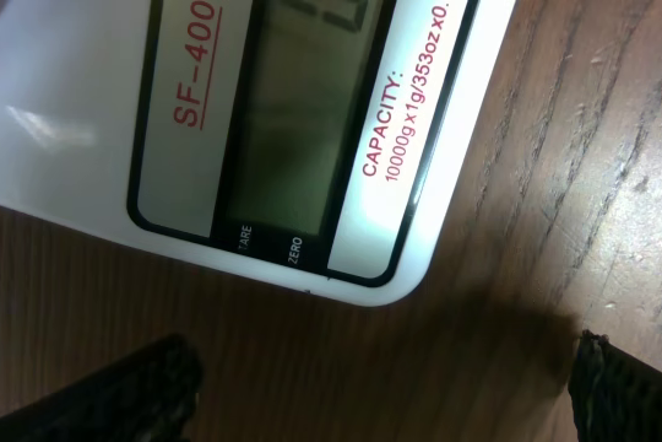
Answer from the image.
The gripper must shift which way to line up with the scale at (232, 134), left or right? Left
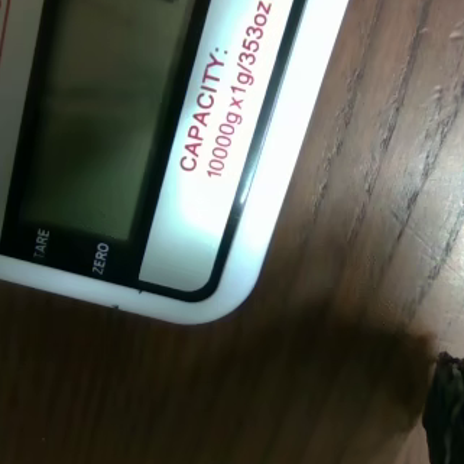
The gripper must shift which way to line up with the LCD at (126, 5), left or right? Left
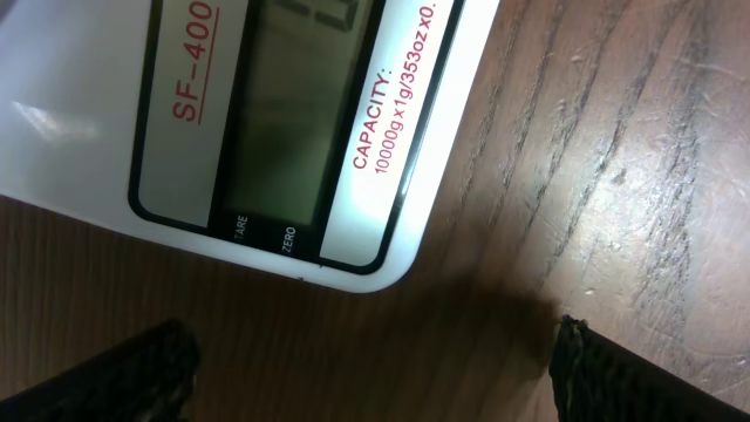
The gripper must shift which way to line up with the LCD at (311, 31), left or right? Left
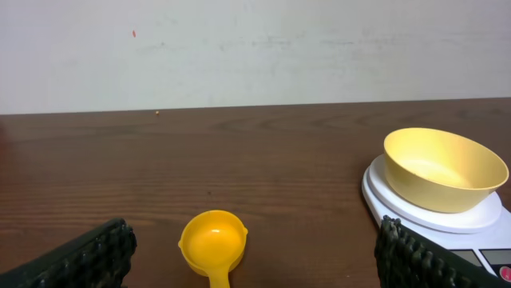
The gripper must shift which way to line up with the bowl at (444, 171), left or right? Right
